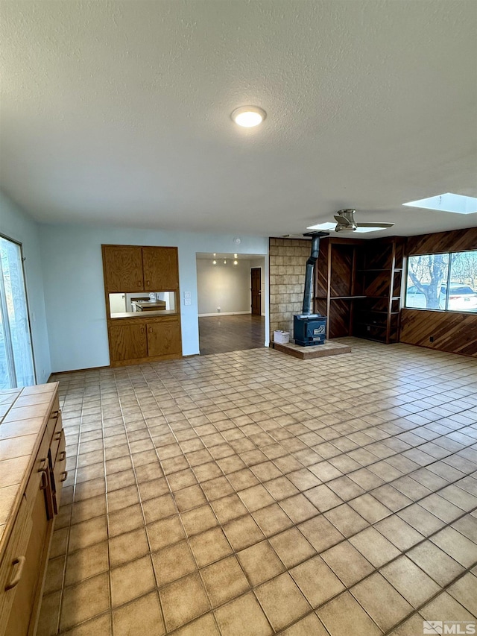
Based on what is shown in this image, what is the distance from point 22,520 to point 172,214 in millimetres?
3634

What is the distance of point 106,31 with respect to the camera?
1012 mm

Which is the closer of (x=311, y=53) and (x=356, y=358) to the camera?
(x=311, y=53)

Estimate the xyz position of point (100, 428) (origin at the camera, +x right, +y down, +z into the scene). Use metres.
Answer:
(-1.47, 1.18, 3.00)

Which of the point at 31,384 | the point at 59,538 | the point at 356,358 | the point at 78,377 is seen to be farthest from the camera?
the point at 356,358

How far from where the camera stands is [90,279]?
15.9 ft

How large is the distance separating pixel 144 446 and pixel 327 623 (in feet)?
6.22

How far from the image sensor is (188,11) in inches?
37.2

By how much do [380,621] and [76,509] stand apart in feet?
6.20

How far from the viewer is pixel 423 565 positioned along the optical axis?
1536mm

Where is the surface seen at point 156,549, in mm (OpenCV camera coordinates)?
(-478, 1346, 1636)

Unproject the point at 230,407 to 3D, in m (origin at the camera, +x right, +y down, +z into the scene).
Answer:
(-0.10, 1.09, 3.45)

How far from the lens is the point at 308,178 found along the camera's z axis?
261 centimetres

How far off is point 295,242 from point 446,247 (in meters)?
3.08

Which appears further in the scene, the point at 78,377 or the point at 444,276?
the point at 444,276

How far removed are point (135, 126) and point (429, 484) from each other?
319 cm

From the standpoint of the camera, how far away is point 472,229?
537 centimetres

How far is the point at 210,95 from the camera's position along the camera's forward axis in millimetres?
1380

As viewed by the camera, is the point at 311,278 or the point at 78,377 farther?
the point at 311,278

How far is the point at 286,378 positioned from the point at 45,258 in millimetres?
4324

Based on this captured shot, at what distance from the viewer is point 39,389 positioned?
6.77 ft

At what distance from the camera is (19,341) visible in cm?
317

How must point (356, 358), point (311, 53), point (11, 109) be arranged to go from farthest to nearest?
point (356, 358)
point (11, 109)
point (311, 53)
